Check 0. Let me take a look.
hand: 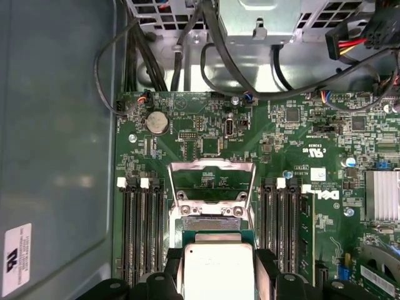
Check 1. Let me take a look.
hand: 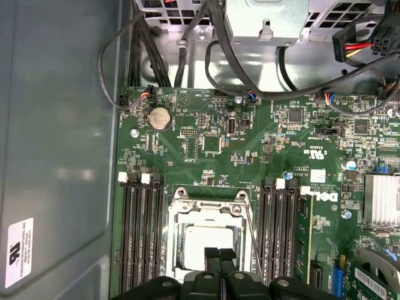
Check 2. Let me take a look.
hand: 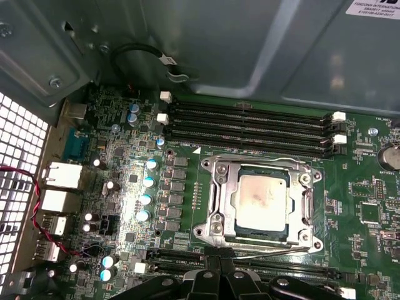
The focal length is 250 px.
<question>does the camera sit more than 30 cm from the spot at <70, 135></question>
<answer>no</answer>
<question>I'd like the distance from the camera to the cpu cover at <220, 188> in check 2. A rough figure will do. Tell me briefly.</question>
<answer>Somewhere near 20 cm.</answer>
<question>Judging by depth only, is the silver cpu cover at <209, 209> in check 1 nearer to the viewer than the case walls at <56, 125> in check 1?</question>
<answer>no</answer>
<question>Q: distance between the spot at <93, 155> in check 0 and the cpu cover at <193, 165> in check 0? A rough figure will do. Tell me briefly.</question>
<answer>Approximately 8 cm.</answer>
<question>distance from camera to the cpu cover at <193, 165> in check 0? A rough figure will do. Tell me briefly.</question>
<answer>Approximately 17 cm.</answer>
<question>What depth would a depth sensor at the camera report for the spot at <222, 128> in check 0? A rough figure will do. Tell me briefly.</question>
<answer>Looks like 23 cm.</answer>
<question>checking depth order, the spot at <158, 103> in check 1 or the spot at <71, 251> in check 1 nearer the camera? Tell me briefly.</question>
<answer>the spot at <71, 251> in check 1</answer>
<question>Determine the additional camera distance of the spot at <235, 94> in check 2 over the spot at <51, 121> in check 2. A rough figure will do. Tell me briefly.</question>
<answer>5 cm, approximately.</answer>
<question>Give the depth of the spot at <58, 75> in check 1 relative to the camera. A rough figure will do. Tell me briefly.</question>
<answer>Around 15 cm.</answer>
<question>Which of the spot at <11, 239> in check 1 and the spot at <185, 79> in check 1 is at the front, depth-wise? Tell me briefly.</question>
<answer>The spot at <11, 239> in check 1 is in front.</answer>
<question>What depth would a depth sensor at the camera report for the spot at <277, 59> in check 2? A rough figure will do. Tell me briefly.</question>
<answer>Estimated at 17 cm.</answer>
